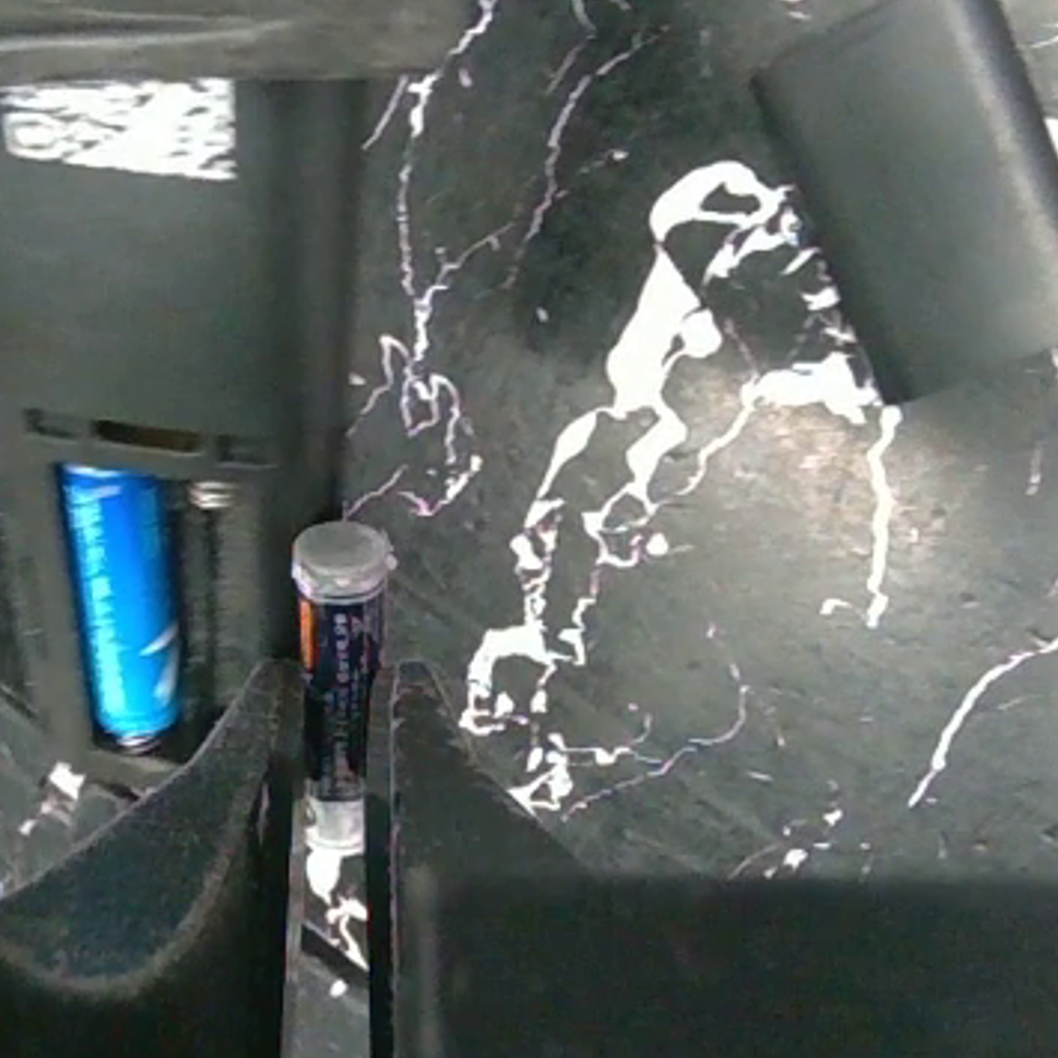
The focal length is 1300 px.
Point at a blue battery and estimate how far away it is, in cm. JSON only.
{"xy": [120, 609], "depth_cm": 14.4}
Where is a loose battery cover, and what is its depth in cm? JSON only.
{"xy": [934, 180], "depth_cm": 21.0}
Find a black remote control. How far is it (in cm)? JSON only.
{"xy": [156, 314], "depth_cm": 11.8}
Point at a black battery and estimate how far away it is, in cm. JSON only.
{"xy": [338, 612], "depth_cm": 12.9}
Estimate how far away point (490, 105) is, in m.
0.243
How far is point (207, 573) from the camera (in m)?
0.144
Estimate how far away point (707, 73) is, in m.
0.225
